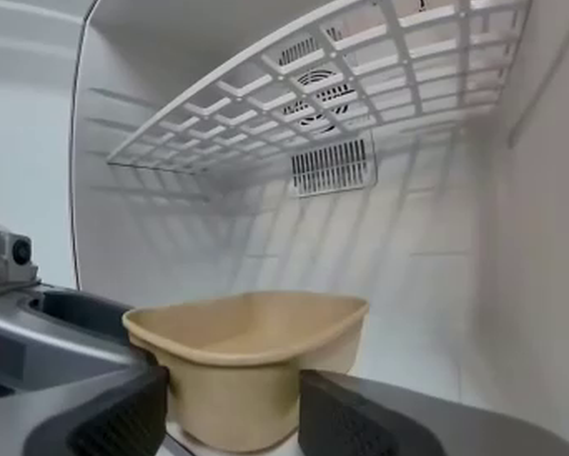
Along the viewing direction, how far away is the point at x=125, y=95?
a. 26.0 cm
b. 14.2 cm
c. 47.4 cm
a. 26.0 cm
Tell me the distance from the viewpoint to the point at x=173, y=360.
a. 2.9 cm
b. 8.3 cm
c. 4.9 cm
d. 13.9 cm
b. 8.3 cm
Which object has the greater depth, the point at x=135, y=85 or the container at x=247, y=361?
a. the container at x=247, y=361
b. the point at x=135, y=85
b. the point at x=135, y=85
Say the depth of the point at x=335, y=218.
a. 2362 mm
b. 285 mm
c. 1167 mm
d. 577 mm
b. 285 mm
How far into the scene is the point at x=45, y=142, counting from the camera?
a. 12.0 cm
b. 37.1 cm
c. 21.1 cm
c. 21.1 cm
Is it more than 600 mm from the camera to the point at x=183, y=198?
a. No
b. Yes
a. No
